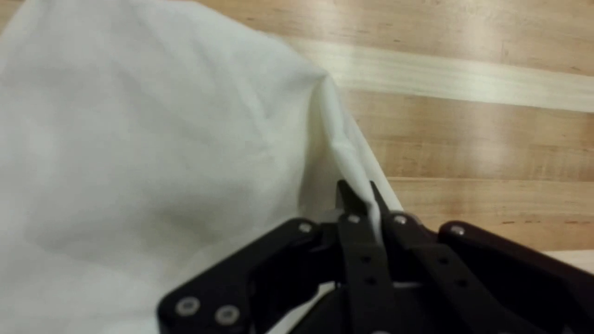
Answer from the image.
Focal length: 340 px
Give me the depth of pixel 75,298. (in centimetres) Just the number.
18.1

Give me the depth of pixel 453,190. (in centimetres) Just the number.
23.3

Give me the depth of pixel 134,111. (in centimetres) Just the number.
18.0

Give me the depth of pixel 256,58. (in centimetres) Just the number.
19.0

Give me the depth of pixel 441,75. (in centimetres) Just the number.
22.3

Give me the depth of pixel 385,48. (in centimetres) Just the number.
21.1

